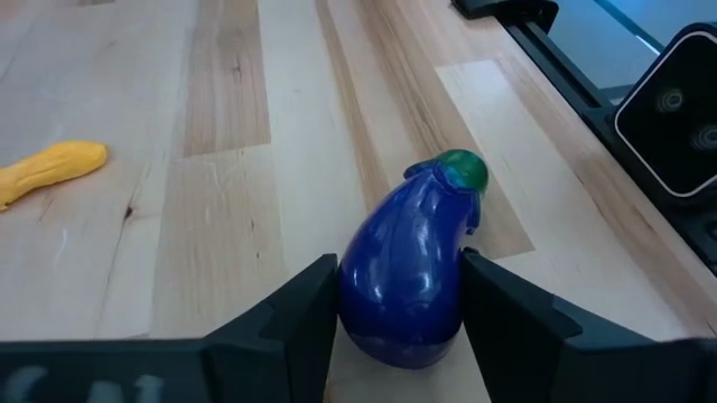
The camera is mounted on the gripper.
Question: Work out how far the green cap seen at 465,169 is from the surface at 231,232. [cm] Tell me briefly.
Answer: About 8.6 centimetres.

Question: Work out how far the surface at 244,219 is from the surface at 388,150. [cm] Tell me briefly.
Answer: About 6.6 centimetres.

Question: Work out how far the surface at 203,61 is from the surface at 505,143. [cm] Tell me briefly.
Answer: About 16.3 centimetres.

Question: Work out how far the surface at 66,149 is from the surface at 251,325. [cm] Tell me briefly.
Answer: About 13.4 centimetres.

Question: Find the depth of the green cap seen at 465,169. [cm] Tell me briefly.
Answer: Maybe 11.8 centimetres.

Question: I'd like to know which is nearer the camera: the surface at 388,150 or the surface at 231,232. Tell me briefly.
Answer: The surface at 231,232, by the look of it.

